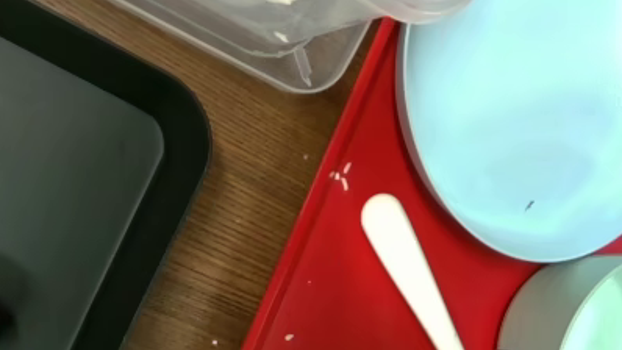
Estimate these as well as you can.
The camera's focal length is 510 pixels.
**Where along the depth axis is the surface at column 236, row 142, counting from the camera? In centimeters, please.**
22.1

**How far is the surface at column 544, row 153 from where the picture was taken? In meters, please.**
0.289

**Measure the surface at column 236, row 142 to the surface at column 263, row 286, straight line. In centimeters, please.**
6.7

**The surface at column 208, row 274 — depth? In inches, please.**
8.6

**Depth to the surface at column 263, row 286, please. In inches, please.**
9.1

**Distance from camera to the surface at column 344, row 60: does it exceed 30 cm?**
no

